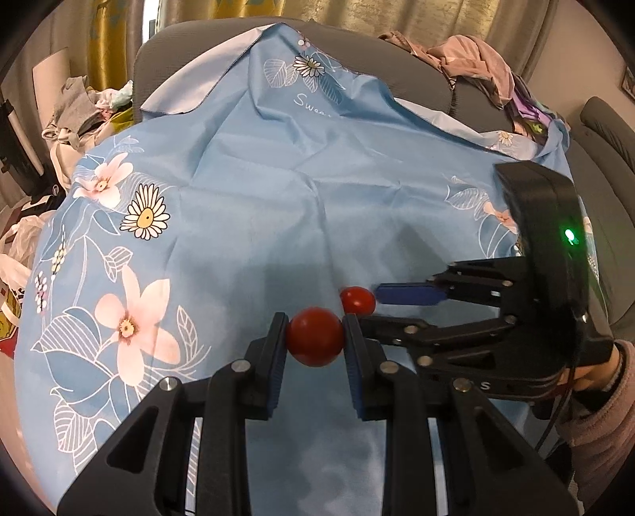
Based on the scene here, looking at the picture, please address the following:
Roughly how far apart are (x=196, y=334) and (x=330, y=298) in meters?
0.100

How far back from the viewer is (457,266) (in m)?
0.176

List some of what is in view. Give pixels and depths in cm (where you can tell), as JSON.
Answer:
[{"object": "red cherry tomato", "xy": [316, 336], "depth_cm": 10.1}, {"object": "blue floral cloth", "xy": [258, 206], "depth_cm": 21.0}, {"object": "grey sofa", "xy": [175, 60]}]

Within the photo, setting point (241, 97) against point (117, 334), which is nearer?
point (117, 334)

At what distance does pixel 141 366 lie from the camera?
12.5 centimetres

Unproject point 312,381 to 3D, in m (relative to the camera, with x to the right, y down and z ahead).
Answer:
(-0.004, 0.083, 0.151)

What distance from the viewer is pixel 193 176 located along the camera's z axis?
232mm

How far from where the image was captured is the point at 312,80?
15.10 inches

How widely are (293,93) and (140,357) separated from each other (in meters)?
0.470

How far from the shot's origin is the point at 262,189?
0.219 m

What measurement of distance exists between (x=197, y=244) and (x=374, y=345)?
16.8 centimetres

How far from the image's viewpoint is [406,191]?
10.62 inches

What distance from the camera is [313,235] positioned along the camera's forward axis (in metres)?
0.193

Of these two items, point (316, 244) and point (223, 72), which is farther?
point (223, 72)

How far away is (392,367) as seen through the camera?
0.076 m

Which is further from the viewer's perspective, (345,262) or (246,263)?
(345,262)

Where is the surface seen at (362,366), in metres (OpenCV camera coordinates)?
(0.015, 0.037, 0.078)

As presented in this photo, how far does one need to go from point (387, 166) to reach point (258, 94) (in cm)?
24.8
